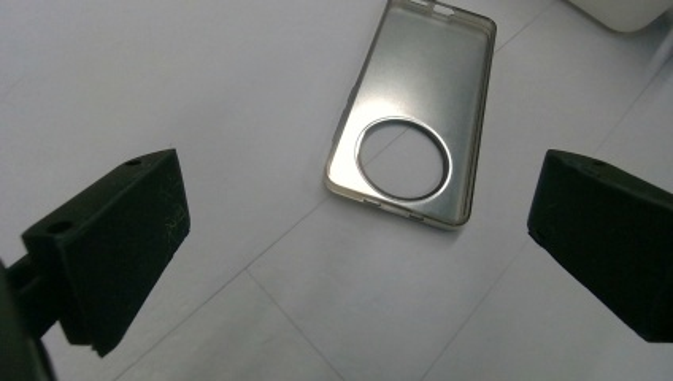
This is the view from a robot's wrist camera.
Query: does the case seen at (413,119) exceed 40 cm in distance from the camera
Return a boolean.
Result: false
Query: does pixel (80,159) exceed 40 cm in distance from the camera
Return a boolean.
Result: false
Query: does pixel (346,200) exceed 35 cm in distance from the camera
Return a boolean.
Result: false
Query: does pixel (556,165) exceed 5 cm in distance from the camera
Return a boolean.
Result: true
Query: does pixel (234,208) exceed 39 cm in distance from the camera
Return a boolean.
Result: false
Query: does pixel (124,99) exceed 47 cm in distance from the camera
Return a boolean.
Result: false
